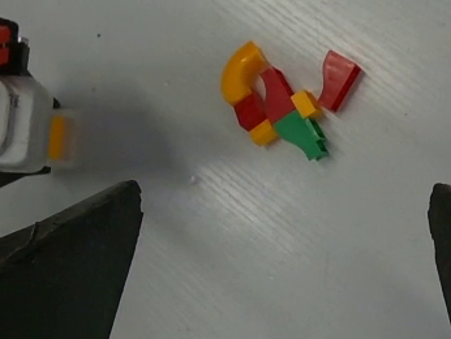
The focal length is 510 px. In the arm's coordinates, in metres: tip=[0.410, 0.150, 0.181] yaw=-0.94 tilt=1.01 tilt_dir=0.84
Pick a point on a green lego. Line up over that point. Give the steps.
Green lego: pixel (300, 131)
Spot straight below the gripper: (382, 188)
Gap right in the picture ≈ -0.045 m
Gap up in the picture ≈ 0.034 m
Picture right, in the arm's axes = (cos(yaw), sin(yaw)) = (cos(-0.94), sin(-0.94)) = (0.590, -0.808)
Picture up, in the arm's axes = (-sin(yaw), cos(yaw)) = (0.808, 0.590)
Move = gap right · picture right + gap up · picture up = -0.045 · (0.590, -0.808) + 0.034 · (0.808, 0.590) = (0.001, 0.056) m
Goal = tip + move = (0.410, 0.150) + (0.001, 0.056) = (0.411, 0.206) m
Length of the move = √(0.001² + 0.056²) = 0.056 m
Lined up to begin with (within 0.02 m)? 0.056 ≥ 0.02, so no
